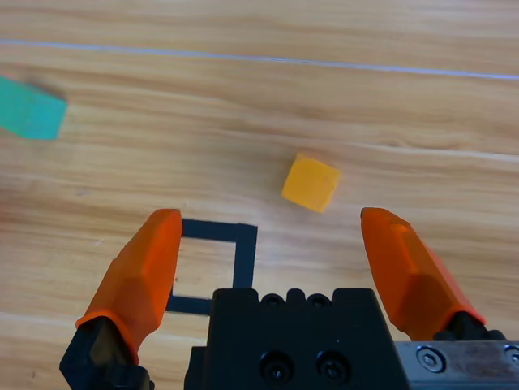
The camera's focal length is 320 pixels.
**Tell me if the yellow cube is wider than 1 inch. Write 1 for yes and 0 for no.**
1

